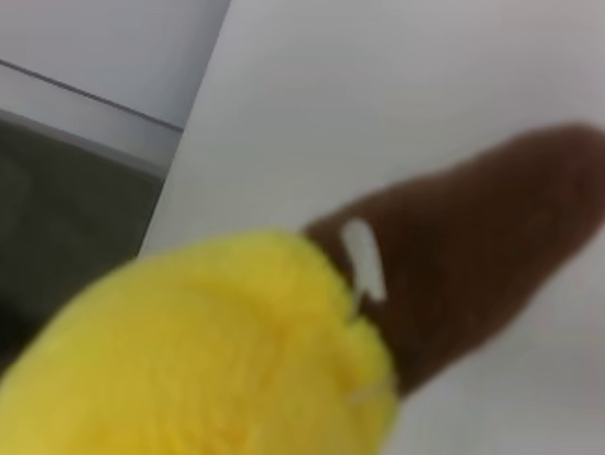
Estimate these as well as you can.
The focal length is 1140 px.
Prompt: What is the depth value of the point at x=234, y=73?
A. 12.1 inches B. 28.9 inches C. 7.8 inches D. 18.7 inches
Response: B.

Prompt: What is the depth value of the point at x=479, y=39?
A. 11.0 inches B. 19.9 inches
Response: B.

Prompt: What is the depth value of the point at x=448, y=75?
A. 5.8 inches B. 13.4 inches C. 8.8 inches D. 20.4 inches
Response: D.

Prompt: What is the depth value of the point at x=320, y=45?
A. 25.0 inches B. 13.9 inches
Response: A.

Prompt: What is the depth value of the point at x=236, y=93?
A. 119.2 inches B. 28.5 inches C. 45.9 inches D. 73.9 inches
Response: B.

